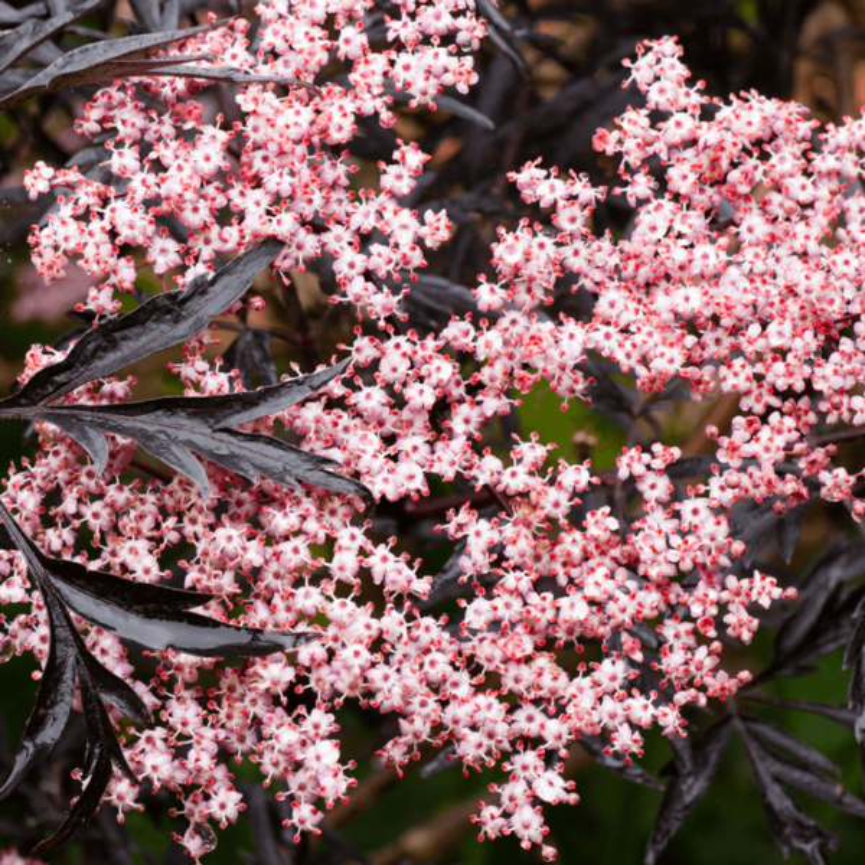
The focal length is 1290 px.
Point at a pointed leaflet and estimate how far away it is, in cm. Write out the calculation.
Pixel: (214, 433)
Opposite edges: (0, 410), (369, 493)
Size in pixels = sqrt((369 - 0)^2 + (493 - 410)^2) = 378 px
True size: about 7.5 cm
Distance = focal length * true size / size in pixels = 1290 * 7.5 / 378 = 25.6 cm
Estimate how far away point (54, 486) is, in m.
0.274
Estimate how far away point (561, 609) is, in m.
0.263
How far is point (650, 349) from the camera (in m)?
0.270
